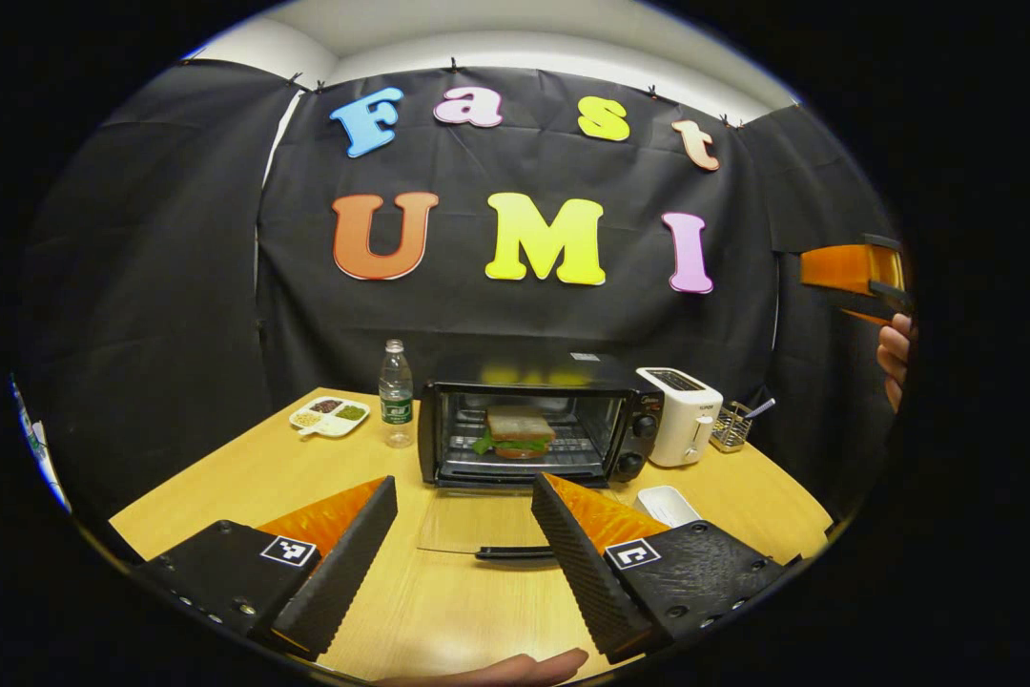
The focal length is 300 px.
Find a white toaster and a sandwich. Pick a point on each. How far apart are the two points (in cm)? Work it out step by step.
White toaster: pixel (693, 402), depth ≈ 39.1 cm
Sandwich: pixel (520, 435), depth ≈ 44.7 cm
Difference in the image plane ≈ 28.8 cm
Depth difference = 44.7 - 39.1 = 5.6 cm
Distance = √(difference in the image plane² + depth difference²) = √(28.8² + 5.6²) = 29.3 cm
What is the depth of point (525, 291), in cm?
79.3
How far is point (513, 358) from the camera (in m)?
0.509
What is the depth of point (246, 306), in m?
0.713
